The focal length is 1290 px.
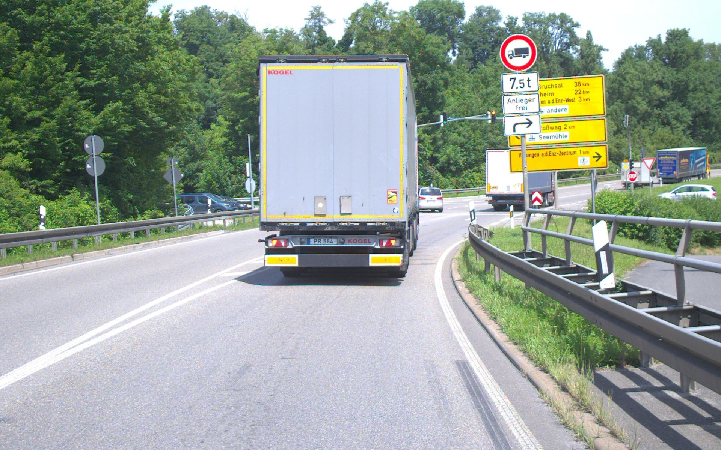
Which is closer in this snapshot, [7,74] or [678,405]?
[678,405]

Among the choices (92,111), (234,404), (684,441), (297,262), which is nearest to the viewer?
(684,441)

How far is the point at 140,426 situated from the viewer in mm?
8625

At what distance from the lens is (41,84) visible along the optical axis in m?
40.7

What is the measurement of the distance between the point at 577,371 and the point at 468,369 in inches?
81.4

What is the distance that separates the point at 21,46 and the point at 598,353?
3302 centimetres

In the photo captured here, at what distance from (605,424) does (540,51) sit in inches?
513

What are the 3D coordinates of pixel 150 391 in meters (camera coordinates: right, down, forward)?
(-1.64, 1.34, 10.16)

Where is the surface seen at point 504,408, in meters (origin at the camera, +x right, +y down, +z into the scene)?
(1.07, 1.36, 9.38)

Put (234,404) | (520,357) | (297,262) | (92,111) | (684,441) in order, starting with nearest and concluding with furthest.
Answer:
(684,441), (234,404), (520,357), (297,262), (92,111)

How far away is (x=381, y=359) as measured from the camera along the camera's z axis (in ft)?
40.4

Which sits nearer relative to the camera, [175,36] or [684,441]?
[684,441]

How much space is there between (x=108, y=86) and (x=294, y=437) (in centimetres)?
3711

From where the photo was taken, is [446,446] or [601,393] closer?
[446,446]

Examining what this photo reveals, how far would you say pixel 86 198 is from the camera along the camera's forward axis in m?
41.8

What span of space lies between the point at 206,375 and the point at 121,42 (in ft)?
111

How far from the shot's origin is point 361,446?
8.02m

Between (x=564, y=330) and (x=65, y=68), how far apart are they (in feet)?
103

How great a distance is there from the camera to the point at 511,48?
67.7 ft

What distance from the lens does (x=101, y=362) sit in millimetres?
11883

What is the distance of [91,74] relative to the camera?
44422 mm

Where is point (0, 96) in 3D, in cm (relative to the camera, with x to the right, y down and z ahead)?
(-1129, -389, 4061)

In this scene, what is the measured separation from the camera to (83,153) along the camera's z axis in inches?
1846
